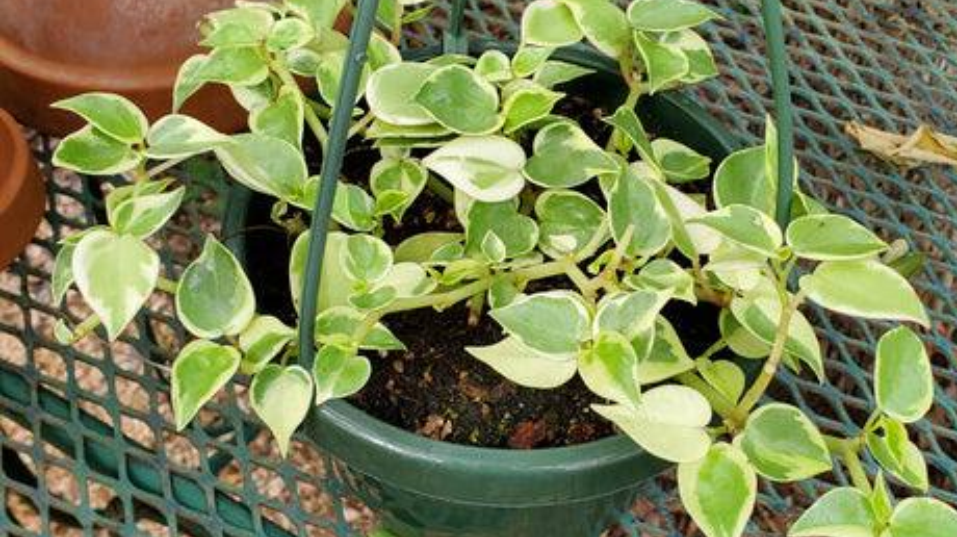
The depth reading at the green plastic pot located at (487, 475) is 0.639 m.
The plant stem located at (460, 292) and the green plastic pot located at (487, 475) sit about 0.075 m from each other.
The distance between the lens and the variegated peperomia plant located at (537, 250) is 0.715 m.
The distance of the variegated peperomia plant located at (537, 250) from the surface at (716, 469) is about 0.123 m.
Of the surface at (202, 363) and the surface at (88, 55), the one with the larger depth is the surface at (88, 55).
